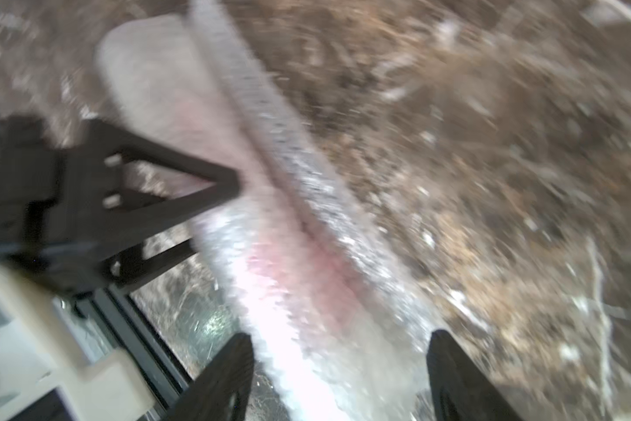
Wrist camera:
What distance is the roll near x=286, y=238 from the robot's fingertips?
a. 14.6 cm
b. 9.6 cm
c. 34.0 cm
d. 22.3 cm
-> b.
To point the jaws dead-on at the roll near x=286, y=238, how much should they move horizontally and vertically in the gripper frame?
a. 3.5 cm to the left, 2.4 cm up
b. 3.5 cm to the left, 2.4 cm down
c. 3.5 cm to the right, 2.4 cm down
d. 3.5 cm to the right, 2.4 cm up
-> b.
